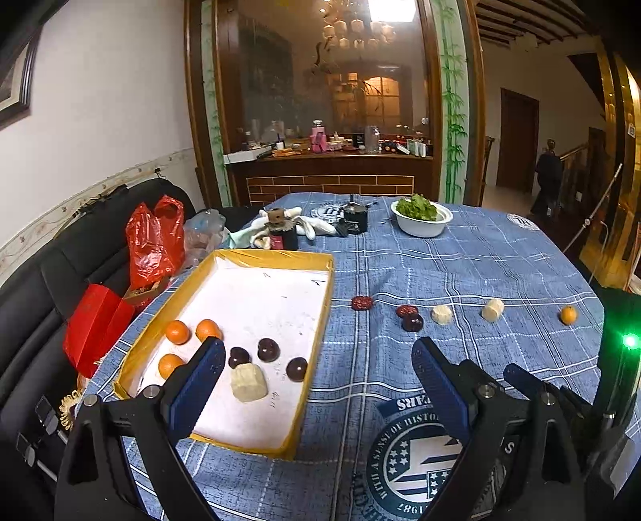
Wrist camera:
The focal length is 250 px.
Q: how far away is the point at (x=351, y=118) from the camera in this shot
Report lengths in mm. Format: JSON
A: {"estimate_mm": 1226}
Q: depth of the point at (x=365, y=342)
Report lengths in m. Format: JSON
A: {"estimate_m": 0.299}
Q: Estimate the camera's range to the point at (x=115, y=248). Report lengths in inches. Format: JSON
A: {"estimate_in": 35.0}
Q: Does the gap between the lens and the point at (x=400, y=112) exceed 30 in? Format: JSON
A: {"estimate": true}
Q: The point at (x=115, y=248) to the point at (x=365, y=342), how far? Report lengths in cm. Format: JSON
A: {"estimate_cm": 121.0}
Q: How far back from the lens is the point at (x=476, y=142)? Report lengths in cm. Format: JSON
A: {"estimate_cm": 101.4}
